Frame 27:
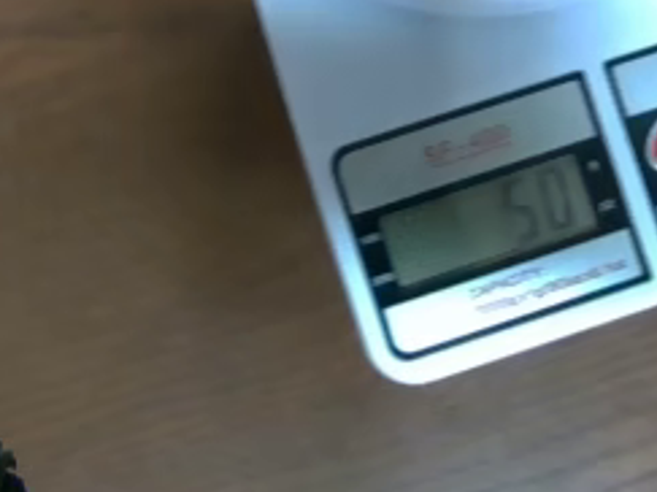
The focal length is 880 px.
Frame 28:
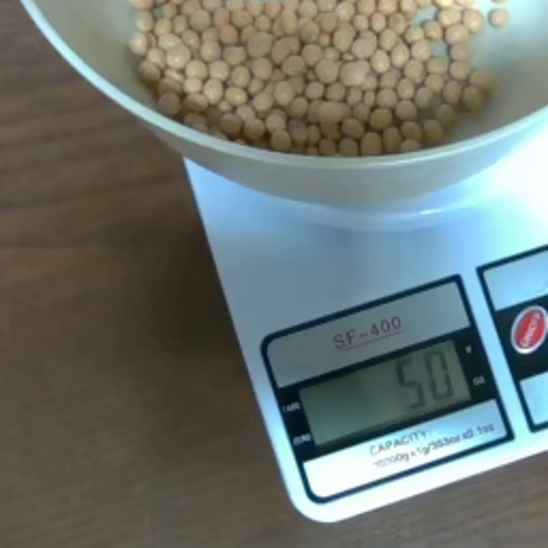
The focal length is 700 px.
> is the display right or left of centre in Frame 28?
right
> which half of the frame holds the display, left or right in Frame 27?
right
